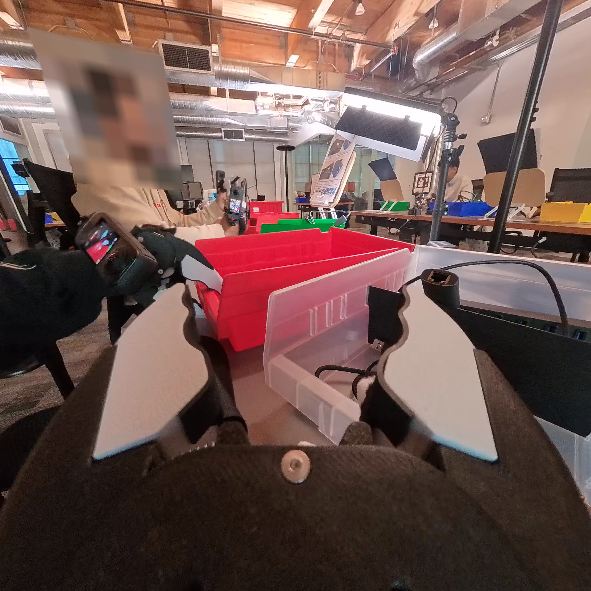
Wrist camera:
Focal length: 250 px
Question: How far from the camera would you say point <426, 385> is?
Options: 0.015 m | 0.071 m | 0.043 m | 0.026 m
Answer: 0.071 m

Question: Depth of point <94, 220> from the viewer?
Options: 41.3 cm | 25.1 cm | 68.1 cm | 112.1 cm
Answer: 25.1 cm

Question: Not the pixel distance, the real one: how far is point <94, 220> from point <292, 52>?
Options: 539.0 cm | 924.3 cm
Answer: 539.0 cm

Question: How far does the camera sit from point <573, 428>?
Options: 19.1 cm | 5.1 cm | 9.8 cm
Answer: 19.1 cm

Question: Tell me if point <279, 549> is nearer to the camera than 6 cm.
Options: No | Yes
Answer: Yes

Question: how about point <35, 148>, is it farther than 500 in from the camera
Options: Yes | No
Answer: No

